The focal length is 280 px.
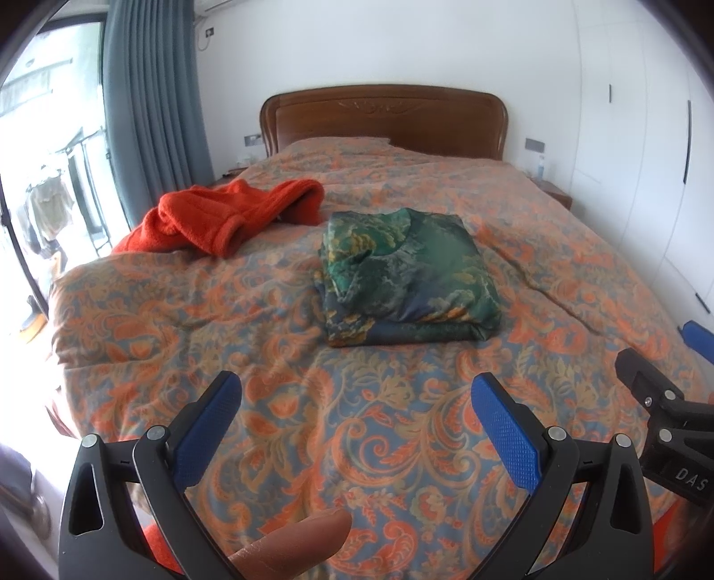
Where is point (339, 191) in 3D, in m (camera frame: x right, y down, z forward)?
(-0.054, -0.381, 0.952)

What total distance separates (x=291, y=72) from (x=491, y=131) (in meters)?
1.52

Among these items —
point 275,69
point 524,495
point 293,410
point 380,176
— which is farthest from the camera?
point 275,69

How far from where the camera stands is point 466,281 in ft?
1.21

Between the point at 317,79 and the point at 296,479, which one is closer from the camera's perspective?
the point at 296,479

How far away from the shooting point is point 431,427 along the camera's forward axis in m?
0.28

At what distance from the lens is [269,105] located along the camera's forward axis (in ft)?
5.36

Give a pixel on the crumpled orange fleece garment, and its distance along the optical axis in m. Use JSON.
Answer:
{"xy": [223, 217], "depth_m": 0.595}

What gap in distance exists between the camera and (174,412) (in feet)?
0.87

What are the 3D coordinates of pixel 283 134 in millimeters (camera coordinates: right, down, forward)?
(-522, -1183, 1734)

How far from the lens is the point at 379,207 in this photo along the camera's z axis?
0.85 metres

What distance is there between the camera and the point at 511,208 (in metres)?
0.82

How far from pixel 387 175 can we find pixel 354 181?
0.18 m

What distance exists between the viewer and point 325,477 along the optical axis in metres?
0.25

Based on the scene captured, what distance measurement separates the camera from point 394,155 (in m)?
1.45

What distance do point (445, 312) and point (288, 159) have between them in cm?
145.4

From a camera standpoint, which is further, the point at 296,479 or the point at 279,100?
the point at 279,100

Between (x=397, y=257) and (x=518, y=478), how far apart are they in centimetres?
33.6
